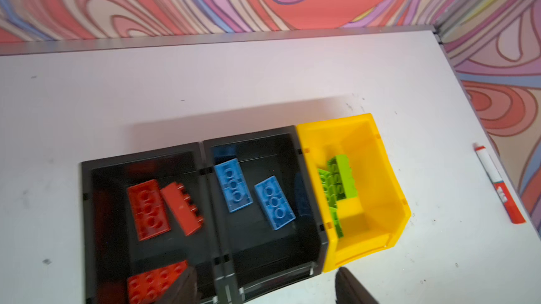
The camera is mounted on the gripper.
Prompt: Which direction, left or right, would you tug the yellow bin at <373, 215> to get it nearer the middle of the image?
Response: left

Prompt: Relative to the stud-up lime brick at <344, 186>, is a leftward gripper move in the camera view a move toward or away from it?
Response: away from

